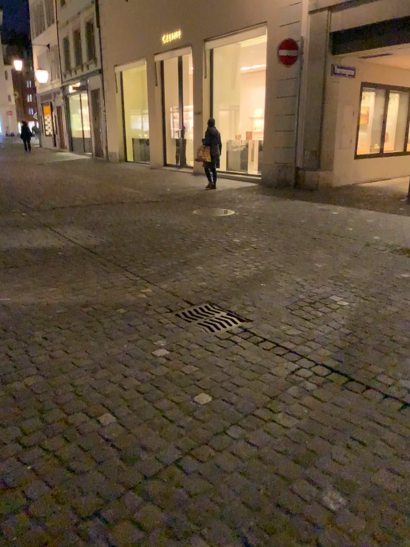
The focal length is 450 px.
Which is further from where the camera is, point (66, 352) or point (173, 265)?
point (173, 265)

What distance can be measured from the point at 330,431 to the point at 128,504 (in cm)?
95

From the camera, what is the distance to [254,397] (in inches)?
91.3

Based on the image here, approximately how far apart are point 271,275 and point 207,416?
2.25 meters

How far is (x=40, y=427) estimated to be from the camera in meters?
2.06

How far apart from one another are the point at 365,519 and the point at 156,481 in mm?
765

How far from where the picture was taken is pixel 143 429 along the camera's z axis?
205 centimetres

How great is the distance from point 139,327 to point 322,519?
6.23ft

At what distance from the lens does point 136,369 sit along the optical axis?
2.59 meters

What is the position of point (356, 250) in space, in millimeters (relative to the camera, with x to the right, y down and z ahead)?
(1674, -192, 4961)

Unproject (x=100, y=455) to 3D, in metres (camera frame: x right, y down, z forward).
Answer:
(-0.43, 0.78, 1.88)

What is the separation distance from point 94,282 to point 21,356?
142 centimetres

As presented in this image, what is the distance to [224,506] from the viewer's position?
1.62 m

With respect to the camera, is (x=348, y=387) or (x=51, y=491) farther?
(x=348, y=387)

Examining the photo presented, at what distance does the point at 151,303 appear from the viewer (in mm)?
3629

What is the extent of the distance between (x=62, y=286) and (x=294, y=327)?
2.05 metres

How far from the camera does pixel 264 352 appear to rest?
2816 millimetres

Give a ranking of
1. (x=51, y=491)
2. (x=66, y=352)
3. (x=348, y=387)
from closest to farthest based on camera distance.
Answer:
1. (x=51, y=491)
2. (x=348, y=387)
3. (x=66, y=352)

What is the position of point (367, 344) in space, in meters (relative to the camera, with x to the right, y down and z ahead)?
(1.05, 0.49, 2.90)

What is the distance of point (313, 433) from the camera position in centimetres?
203

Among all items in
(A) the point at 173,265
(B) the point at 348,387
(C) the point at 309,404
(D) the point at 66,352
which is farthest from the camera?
(A) the point at 173,265

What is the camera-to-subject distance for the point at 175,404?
7.41 feet

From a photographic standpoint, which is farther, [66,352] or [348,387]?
[66,352]
